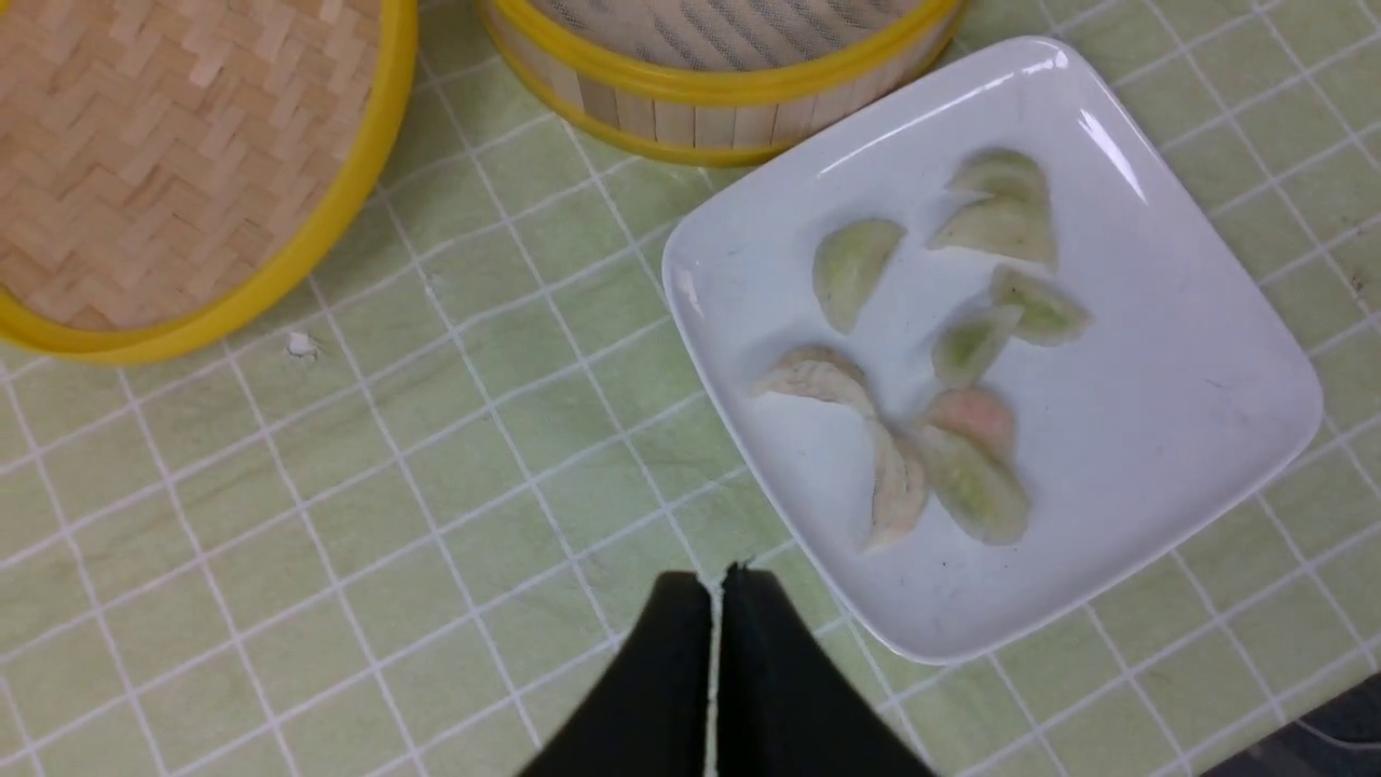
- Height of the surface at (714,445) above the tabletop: 0 centimeters.
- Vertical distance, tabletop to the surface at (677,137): 2 centimeters.
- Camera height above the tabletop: 44 centimeters.
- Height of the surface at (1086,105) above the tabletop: 2 centimeters.
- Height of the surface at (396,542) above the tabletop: 0 centimeters.
